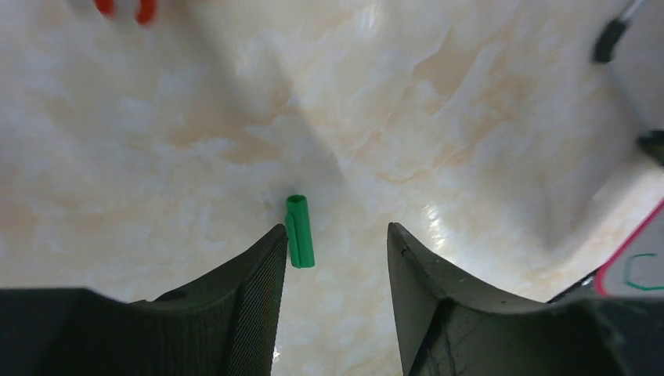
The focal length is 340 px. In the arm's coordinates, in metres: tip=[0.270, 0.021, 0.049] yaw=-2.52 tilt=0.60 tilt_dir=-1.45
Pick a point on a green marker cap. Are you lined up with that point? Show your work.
Green marker cap: pixel (297, 232)
Spot straight below the gripper: (315, 201)
Gap right in the image ≈ -0.012 m
Gap up in the image ≈ -0.015 m
Image right, in the arm's axes = (cos(yaw), sin(yaw)) = (cos(-2.52), sin(-2.52)) = (-0.813, -0.582)
Image up, in the arm's axes = (-sin(yaw), cos(yaw)) = (0.582, -0.813)
Move = gap right × image right + gap up × image up = -0.012 × (-0.813, -0.582) + (-0.015) × (0.582, -0.813) = (0.001, 0.019) m
New position = tip + move = (0.270, 0.021) + (0.001, 0.019) = (0.271, 0.040) m
Length of the move = √(0.001² + 0.019²) = 0.019 m
Lined up (within 0.02 m)? 0.019 < 0.02, so yes
